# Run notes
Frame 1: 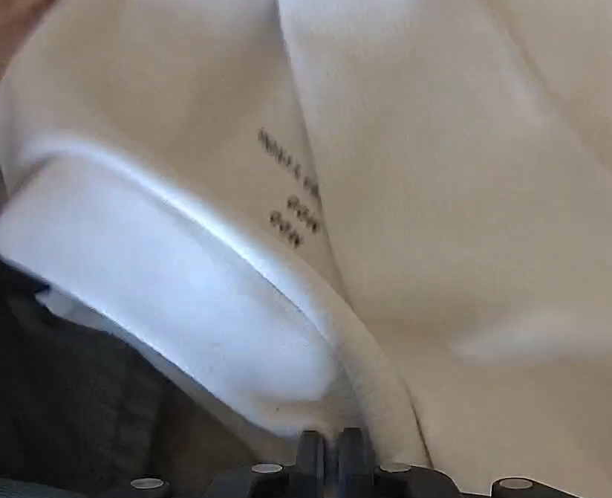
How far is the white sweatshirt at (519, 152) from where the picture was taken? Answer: Its depth is about 181 millimeters.
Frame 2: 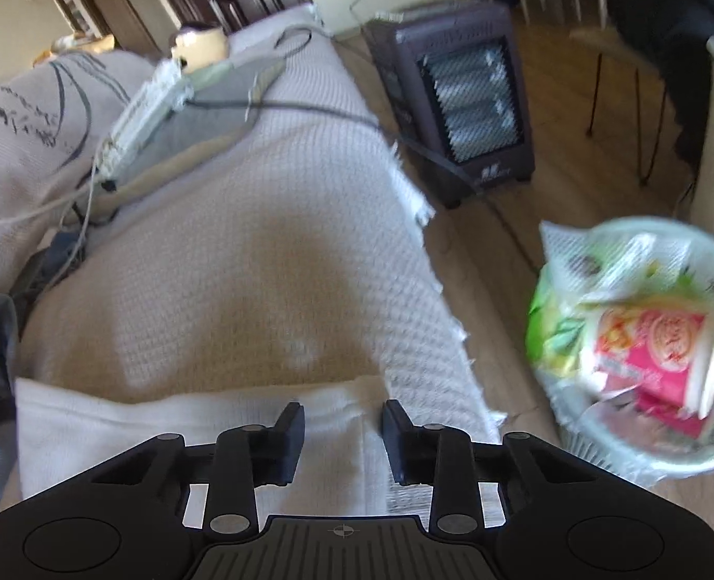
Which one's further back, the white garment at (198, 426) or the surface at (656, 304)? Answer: The surface at (656, 304) lies farther out.
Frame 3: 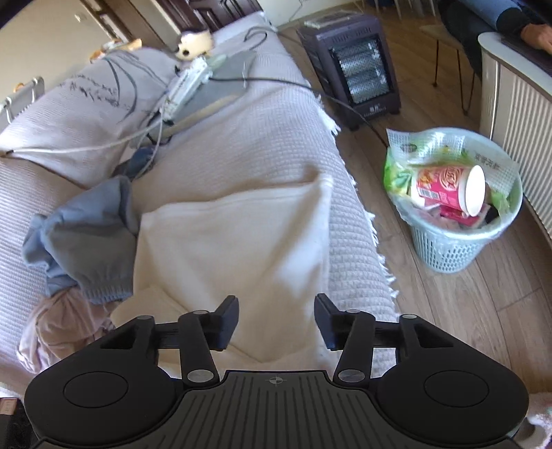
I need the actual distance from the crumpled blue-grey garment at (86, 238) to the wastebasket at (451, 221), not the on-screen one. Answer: About 646 millimeters apart.
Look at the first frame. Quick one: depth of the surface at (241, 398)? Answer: 144 millimeters or so.
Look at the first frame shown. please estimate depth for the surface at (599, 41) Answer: That's 214 millimeters.
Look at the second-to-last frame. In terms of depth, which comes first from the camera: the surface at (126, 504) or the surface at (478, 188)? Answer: I'd say the surface at (126, 504).
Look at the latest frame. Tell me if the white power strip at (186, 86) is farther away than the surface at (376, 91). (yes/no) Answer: No.
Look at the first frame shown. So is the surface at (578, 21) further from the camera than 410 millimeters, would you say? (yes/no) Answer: No.
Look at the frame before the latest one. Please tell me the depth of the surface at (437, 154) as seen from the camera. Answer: About 725 millimeters from the camera.
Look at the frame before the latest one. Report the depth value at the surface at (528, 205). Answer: Somewhere near 766 millimeters.
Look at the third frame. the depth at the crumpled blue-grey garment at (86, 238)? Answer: Somewhere near 379 millimeters.
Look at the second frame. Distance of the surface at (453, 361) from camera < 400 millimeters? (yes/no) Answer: Yes.
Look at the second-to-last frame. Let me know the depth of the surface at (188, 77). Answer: The depth is 406 millimeters.
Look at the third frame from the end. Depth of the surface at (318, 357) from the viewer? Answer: It's roughly 141 millimeters from the lens.
